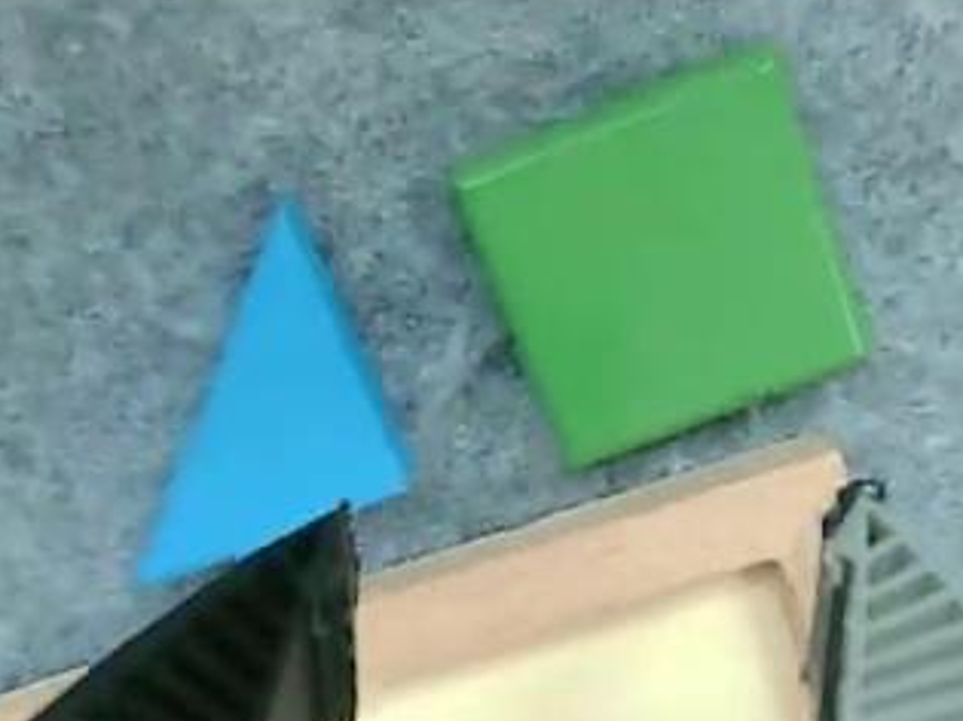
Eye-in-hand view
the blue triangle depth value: 151 mm.
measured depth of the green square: 144 mm.
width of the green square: 34 mm.
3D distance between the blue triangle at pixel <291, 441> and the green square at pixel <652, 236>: 45 mm.
